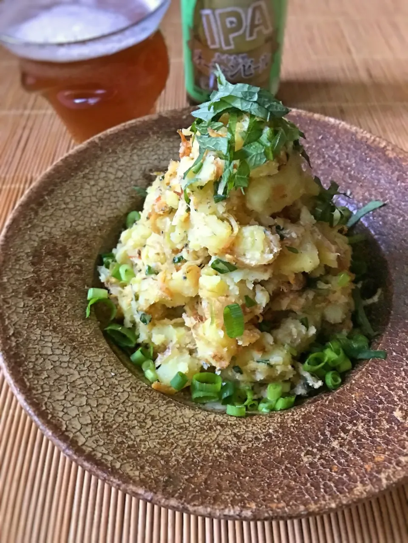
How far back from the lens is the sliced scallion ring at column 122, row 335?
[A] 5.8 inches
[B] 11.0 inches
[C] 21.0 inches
B
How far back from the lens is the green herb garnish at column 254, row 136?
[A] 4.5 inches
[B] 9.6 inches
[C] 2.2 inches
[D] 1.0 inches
B
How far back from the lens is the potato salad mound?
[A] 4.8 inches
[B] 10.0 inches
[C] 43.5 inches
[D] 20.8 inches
B
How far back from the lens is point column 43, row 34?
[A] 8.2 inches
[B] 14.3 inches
B
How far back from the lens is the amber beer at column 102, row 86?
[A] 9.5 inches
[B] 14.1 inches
B
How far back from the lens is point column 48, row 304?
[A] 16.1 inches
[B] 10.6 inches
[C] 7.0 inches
B
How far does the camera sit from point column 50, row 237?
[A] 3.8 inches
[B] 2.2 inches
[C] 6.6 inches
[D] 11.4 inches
D
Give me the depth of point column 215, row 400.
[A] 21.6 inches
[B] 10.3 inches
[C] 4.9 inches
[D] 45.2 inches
B
